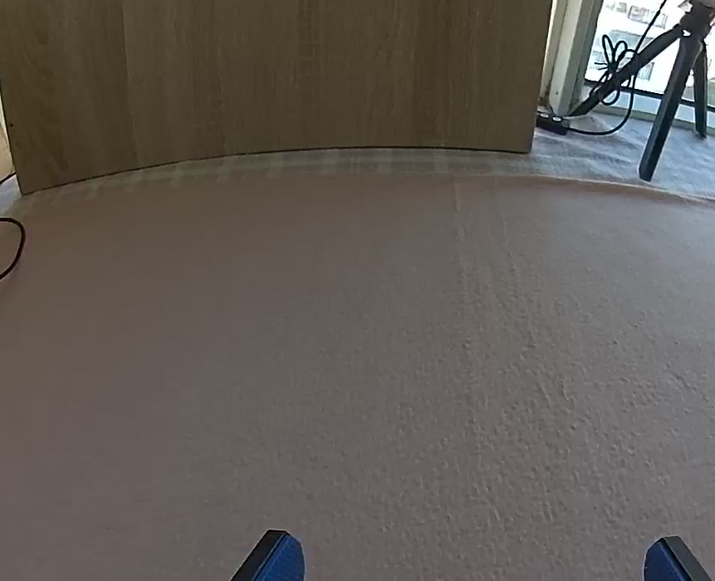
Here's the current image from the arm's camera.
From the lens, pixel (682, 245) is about 35.1 centimetres away.
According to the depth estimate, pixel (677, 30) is 39.7 centimetres from the camera.
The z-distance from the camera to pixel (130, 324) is 32.1 centimetres.
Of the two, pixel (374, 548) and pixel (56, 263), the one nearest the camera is pixel (374, 548).
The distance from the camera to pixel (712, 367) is 26.1 centimetres.
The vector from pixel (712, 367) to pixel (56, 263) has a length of 50.4 centimetres.
